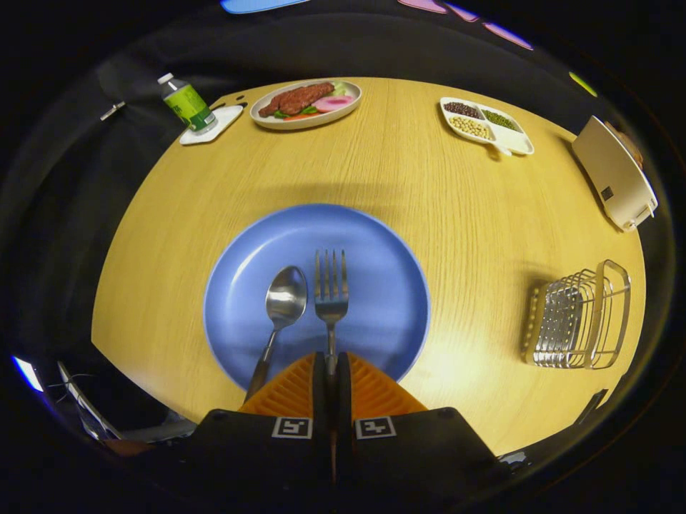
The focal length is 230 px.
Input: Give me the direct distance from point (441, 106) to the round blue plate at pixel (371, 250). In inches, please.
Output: Just about 13.2in.
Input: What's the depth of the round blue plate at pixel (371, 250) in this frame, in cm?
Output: It's about 21.7cm away.
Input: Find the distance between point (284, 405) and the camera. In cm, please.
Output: Approximately 7.9cm.
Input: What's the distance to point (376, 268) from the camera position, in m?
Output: Point (376, 268) sits about 0.212m away.
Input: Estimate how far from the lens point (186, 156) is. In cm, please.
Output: The depth is 34.7cm.
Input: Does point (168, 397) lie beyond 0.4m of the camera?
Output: No.
